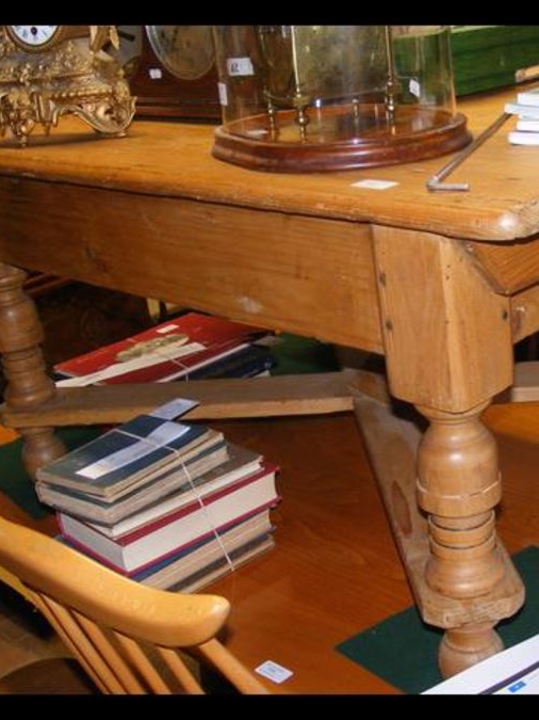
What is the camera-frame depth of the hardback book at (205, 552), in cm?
122.2
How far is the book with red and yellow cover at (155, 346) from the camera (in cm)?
176.0
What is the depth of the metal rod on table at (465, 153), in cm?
91.2
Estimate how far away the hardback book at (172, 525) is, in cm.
120.6
